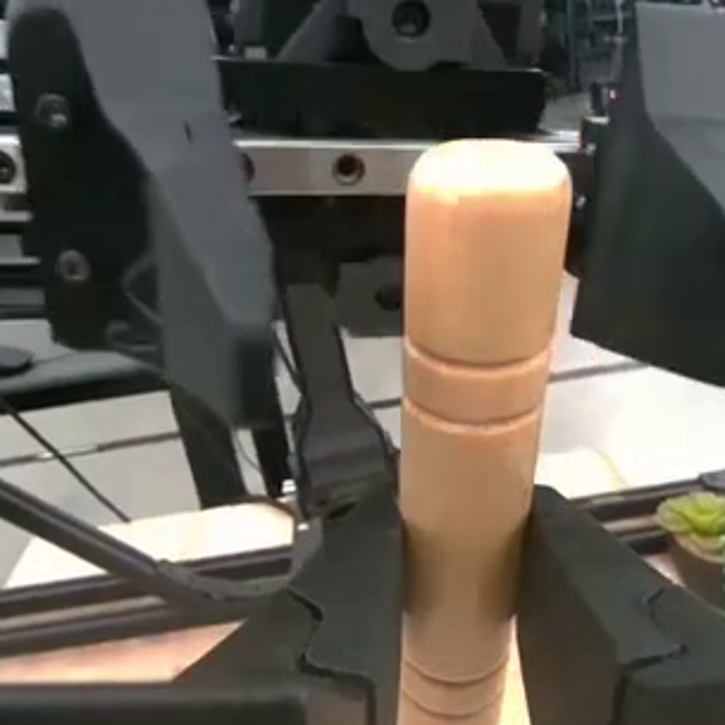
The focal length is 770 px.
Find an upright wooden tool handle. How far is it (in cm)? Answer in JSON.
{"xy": [482, 387], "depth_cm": 8.1}
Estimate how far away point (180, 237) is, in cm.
8.5
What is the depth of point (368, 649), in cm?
6.3
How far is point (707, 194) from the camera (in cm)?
10.0
